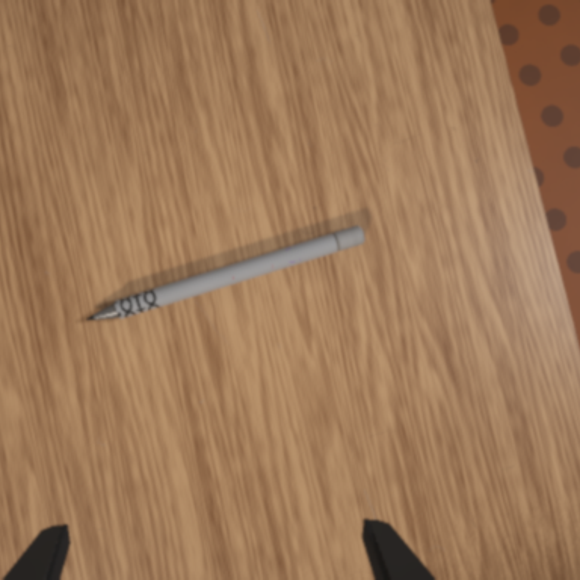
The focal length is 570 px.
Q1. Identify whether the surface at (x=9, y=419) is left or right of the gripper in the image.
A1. Left.

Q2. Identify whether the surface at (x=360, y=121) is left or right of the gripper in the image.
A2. Right.

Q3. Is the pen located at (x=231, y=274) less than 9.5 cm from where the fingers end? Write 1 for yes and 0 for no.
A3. 0

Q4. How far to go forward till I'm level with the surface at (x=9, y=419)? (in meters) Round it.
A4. 0.14 m.

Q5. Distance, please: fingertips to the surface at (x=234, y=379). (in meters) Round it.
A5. 0.15 m.

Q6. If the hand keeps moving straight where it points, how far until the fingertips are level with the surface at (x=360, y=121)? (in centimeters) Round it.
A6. 19 cm.

